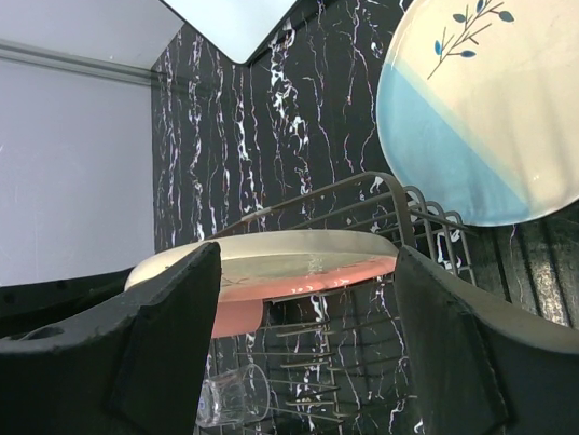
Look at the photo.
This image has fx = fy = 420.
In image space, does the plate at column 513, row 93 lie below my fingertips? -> no
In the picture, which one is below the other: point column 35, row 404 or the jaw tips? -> point column 35, row 404
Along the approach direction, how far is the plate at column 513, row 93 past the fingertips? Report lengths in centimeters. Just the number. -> 15.1
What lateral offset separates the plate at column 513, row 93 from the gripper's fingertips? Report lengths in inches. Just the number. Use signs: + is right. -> 5.5
